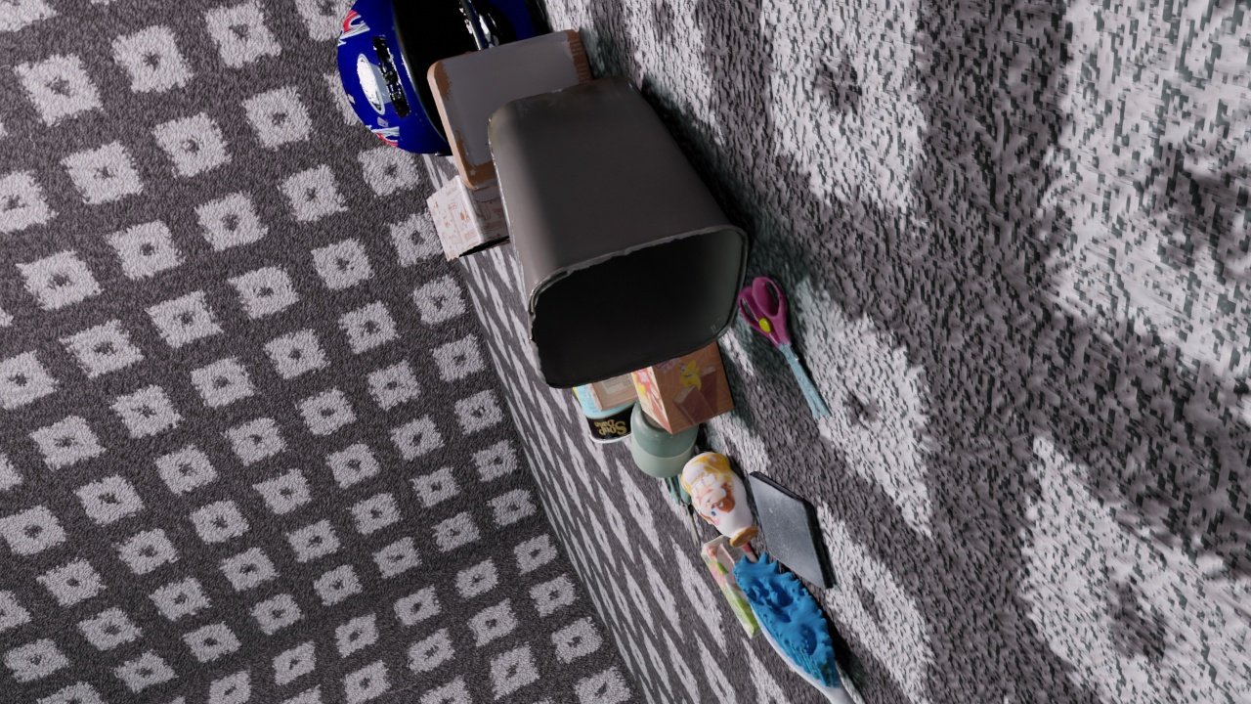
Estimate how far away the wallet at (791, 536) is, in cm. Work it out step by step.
Opposite edges: (749, 474), (831, 587)
Actual size across the view: about 14.4 cm
Size in pixels = sqrt((831 - 749)^2 + (587 - 474)^2) = 140 px
Focal length: about 900 px
Depth = focal length * actual size / size in pixels = 900 * 14.4 / 140 = 92.6 cm
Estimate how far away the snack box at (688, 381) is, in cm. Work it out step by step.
Opposite edges: (639, 405), (726, 372)
Actual size across the view: about 10.0 cm
Size in pixels = sqrt((726 - 639)^2 + (405 - 372)^2) = 93 px
Depth = focal length * actual size / size in pixels = 900 * 10.0 / 93 = 96.8 cm
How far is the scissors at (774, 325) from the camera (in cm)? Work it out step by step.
Opposite edges: (743, 289), (830, 414)
Actual size across the view: about 12.7 cm
Size in pixels = sqrt((830 - 743)^2 + (414 - 289)^2) = 152 px
Depth = focal length * actual size / size in pixels = 900 * 12.7 / 152 = 75.2 cm
